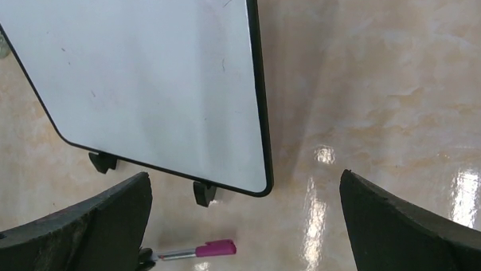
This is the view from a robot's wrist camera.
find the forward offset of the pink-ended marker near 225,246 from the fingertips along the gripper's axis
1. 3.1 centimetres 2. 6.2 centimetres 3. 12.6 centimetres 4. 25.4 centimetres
1. 3.1 centimetres

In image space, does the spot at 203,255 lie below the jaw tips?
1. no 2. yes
2. yes

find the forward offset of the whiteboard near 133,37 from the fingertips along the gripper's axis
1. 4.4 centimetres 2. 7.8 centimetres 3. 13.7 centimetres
3. 13.7 centimetres

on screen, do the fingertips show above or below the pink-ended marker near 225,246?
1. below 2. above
2. above

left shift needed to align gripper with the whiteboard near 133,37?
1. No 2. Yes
2. Yes

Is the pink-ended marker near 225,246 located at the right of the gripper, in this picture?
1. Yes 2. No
2. No

